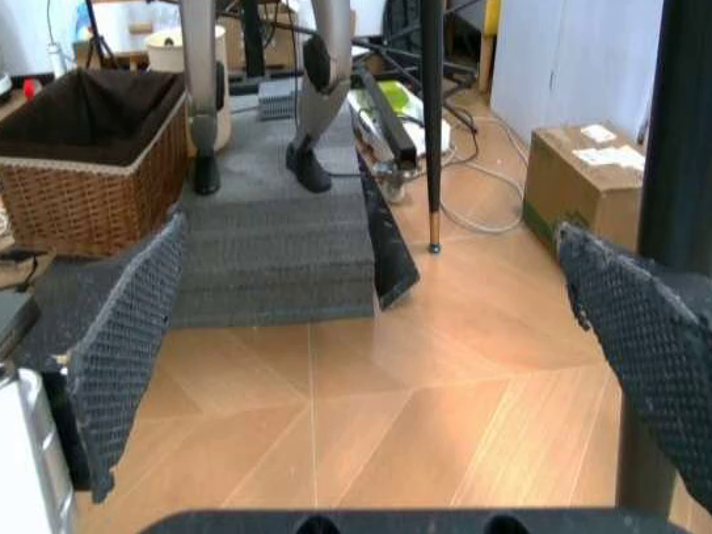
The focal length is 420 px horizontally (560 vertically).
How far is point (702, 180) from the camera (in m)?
0.275
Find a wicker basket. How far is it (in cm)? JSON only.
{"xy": [93, 155], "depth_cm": 90.6}
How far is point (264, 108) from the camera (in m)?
1.636
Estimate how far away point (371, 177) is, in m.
1.308
